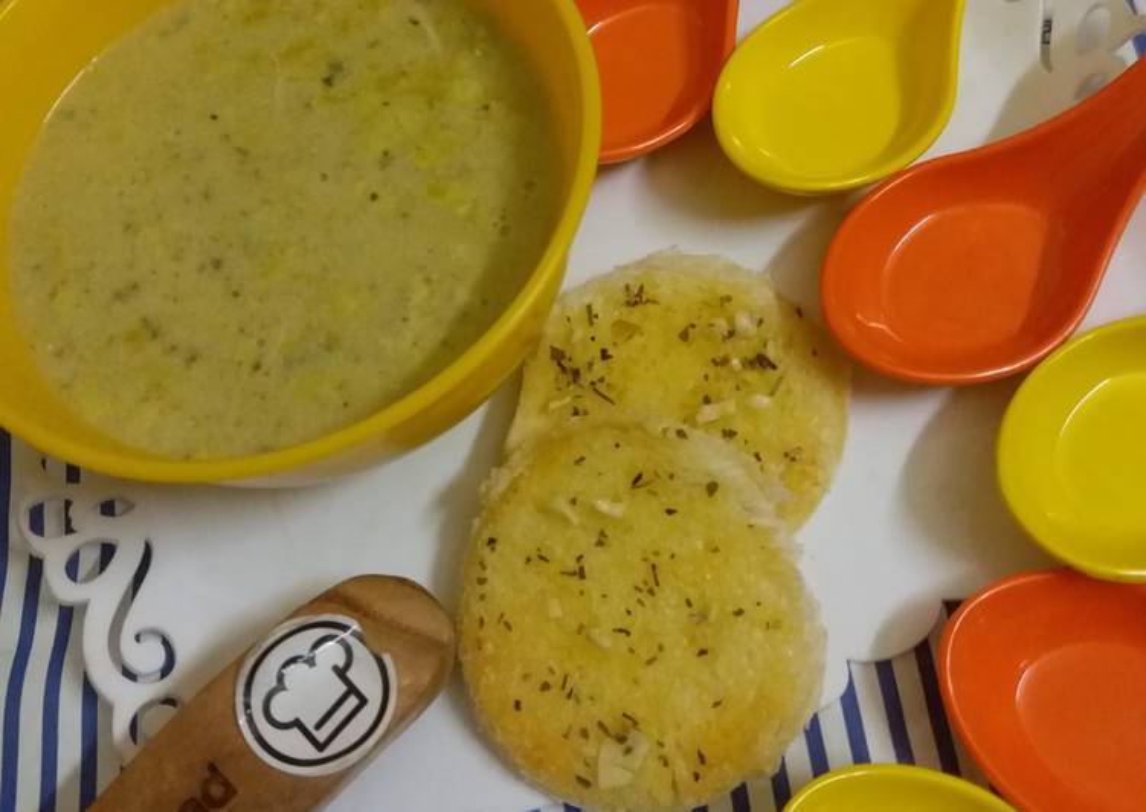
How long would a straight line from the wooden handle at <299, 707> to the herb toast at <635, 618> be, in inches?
2.7in
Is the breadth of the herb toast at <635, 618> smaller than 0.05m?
no
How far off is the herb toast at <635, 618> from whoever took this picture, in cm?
33.9cm
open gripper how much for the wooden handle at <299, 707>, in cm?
3.0cm
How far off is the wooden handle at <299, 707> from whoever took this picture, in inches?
12.5in
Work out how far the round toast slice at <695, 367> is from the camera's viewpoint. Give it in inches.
14.1in
